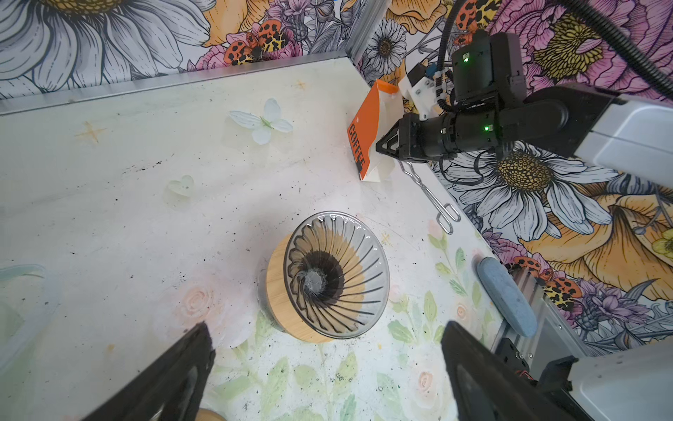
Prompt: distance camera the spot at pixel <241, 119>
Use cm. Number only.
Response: 44

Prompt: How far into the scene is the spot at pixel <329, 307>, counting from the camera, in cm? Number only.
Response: 26

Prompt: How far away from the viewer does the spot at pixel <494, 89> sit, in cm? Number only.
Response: 29

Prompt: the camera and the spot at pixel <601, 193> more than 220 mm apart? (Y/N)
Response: Y

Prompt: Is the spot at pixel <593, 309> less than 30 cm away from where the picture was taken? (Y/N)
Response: N

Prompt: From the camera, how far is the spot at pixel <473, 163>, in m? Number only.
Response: 0.60

